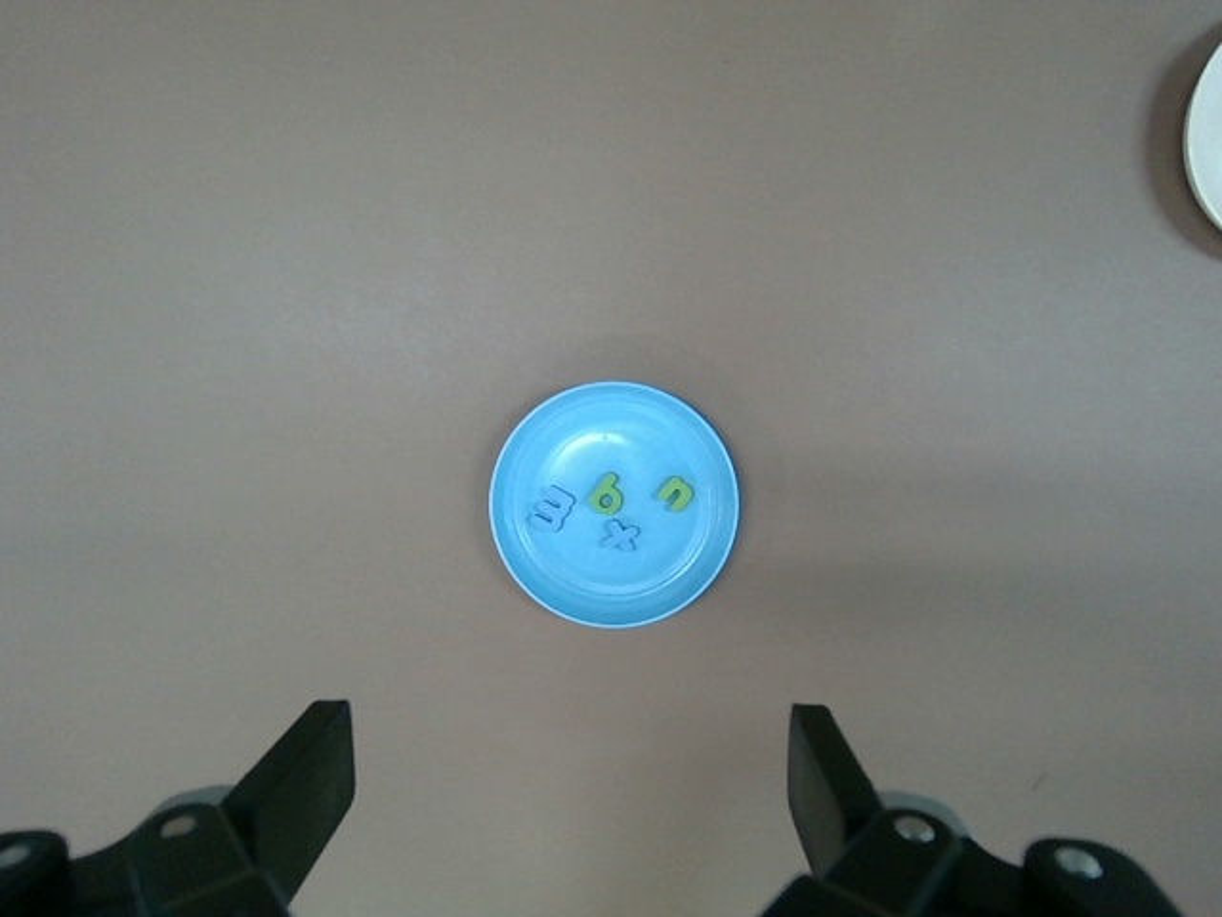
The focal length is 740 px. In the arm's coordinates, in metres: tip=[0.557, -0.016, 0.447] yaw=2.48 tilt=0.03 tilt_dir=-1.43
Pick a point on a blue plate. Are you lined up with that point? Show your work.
Blue plate: at (613, 497)
Going straight down, the gripper lands at: (616, 505)
Gap right in the picture ≈ -0.002 m
Gap up in the picture ≈ 0.007 m
Picture right, in the arm's axes = (cos(yaw), sin(yaw)) = (cos(2.48), sin(2.48)) = (-0.789, 0.614)
Picture up, in the arm's axes = (-sin(yaw), cos(yaw)) = (-0.614, -0.789)
Move = gap right × picture right + gap up × picture up = -0.002 × (-0.789, 0.614) + 0.007 × (-0.614, -0.789) = (-0.003, -0.007) m
New position = tip + move = (0.557, -0.016) + (-0.003, -0.007) = (0.554, -0.023) m
Length of the move = √((-0.003)² + (-0.007)²) = 0.008 m
Lined up (within 0.02 m)? 0.008 < 0.02, so yes
